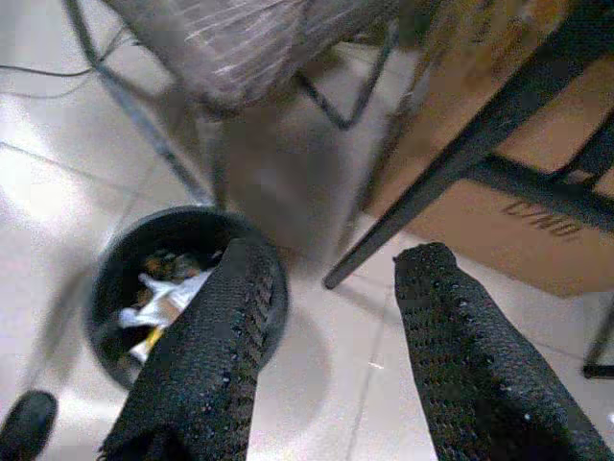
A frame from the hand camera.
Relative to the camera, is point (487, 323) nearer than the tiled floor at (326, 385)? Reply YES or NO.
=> YES
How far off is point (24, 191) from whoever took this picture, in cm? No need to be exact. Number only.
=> 70
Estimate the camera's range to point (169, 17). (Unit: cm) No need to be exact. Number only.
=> 37
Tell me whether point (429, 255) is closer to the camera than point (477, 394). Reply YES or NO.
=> NO
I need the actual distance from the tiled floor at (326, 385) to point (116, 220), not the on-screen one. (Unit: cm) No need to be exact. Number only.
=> 47
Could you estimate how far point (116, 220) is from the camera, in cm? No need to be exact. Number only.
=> 70
